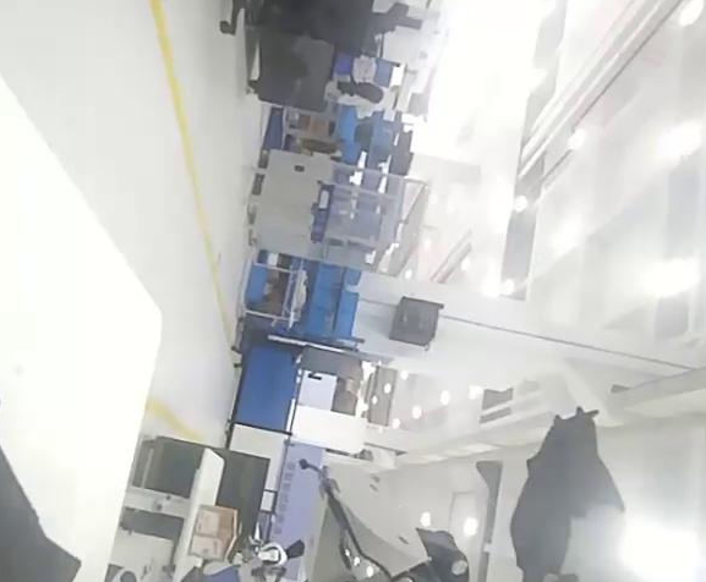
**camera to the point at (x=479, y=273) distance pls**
6761 millimetres

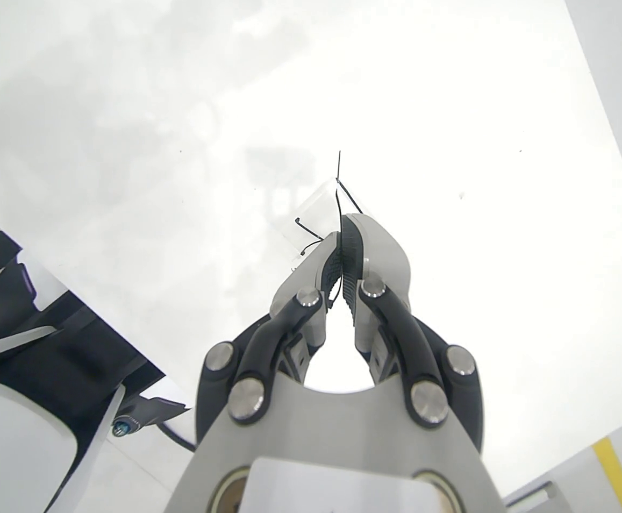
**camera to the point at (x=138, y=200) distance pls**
265 millimetres

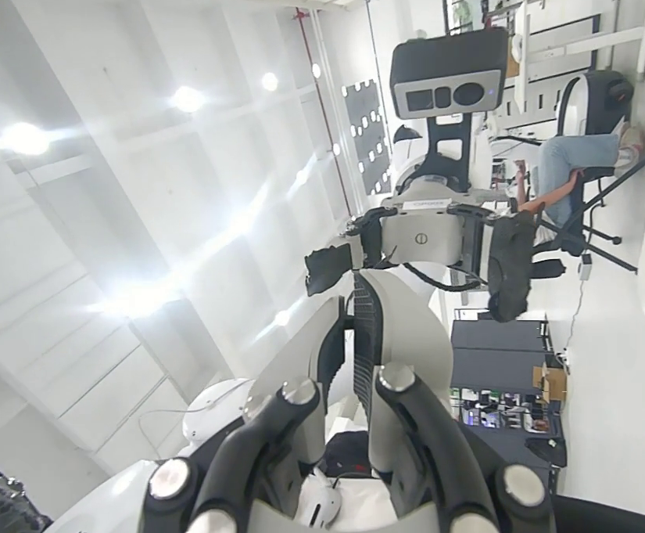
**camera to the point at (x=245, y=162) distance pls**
4391 millimetres

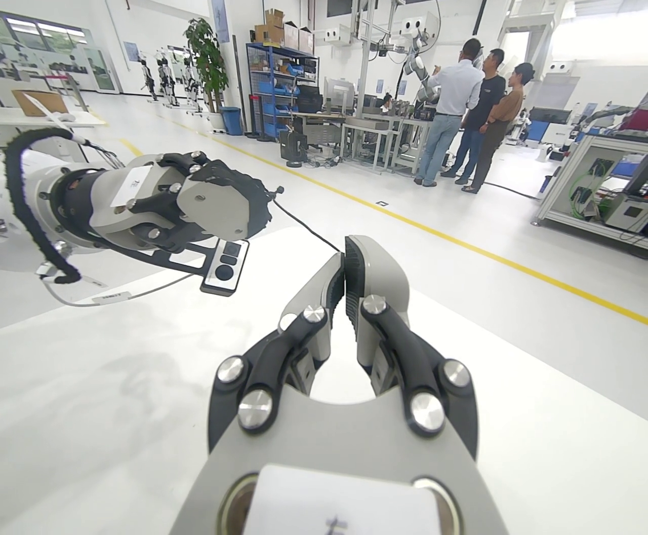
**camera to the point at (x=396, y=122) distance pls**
3955 millimetres

